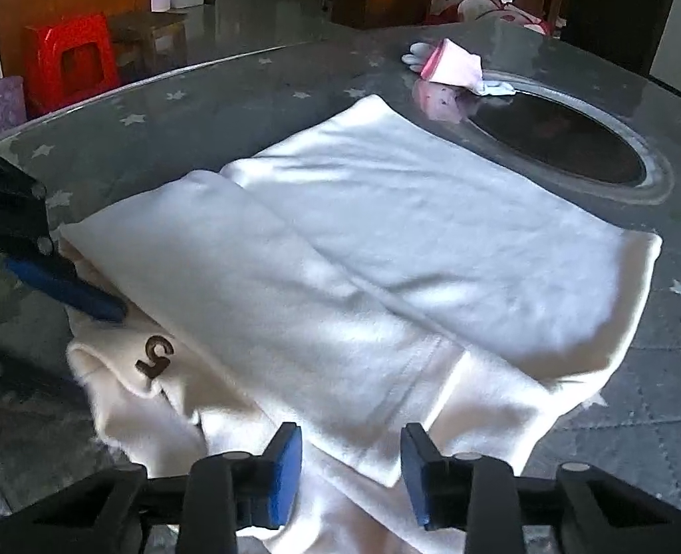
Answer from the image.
Input: Camera distance of point x=367, y=297 (cm)? Round it. Tell me briefly.
Output: Approximately 24cm.
Input: Can you see a cream garment?
Output: yes
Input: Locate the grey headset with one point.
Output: This photo doesn't show any grey headset.
